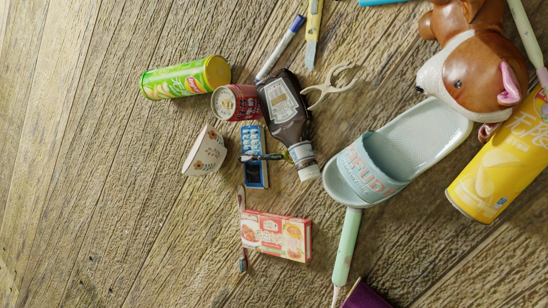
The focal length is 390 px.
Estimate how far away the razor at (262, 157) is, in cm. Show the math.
Edges: (238, 156), (290, 157)
True size across the view ≈ 9.5 cm
Apparent size = √((290 − 238)² + (157 − 156)²) = 52 px
Distance = focal length × true size / apparent size = 390 × 9.5 / 52 = 71.2 cm
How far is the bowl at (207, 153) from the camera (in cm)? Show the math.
Edges: (212, 126), (187, 175)
True size across the view ≈ 11.3 cm
Apparent size = √((212 − 187)² + (175 − 126)²) = 55 px
Distance = focal length × true size / apparent size = 390 × 11.3 / 55 = 80.1 cm
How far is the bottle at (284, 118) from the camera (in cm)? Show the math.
Edges: (272, 73), (310, 181)
True size across the view ≈ 19.7 cm
Apparent size = √((310 − 272)² + (181 − 73)²) = 114 px
Distance = focal length × true size / apparent size = 390 × 19.7 / 114 = 67.4 cm
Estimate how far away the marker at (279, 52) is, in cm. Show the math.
Edges: (302, 15), (256, 82)
True size across the view ≈ 14.6 cm
Apparent size = √((302 − 256)² + (82 − 15)²) = 81 px
Distance = focal length × true size / apparent size = 390 × 14.6 / 81 = 70.3 cm
